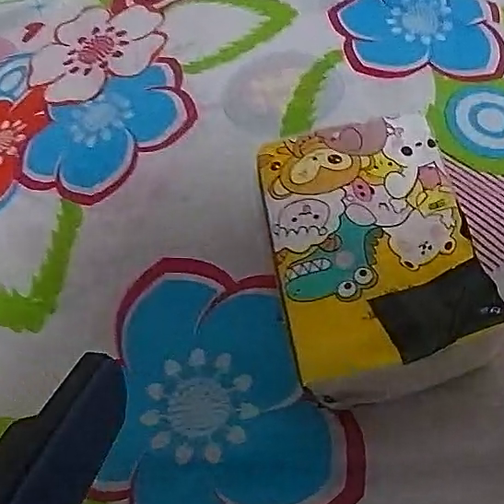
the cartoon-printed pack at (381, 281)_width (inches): 1.9
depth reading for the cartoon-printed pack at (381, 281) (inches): 5.2
